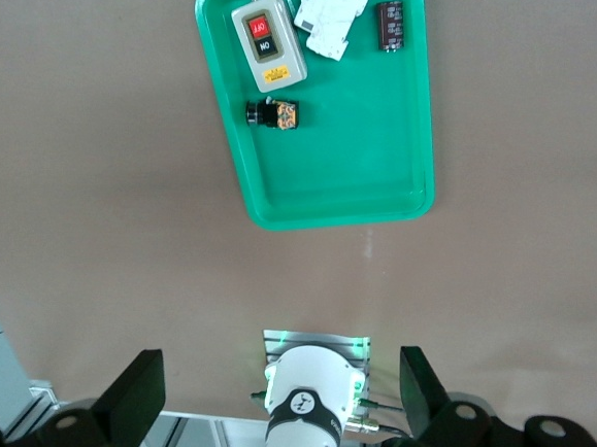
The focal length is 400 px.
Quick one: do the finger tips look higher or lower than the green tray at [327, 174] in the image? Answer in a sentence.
In the image, the finger tips appear lower than the green tray at [327, 174].
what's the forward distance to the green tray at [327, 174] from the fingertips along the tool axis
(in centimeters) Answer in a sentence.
The fingertips would draw level with the green tray at [327, 174] after a forward move of 41.2 cm.
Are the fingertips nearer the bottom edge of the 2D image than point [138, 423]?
No.
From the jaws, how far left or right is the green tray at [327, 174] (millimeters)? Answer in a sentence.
To line the gripper up with the green tray at [327, 174], it needs to move 35 mm right.
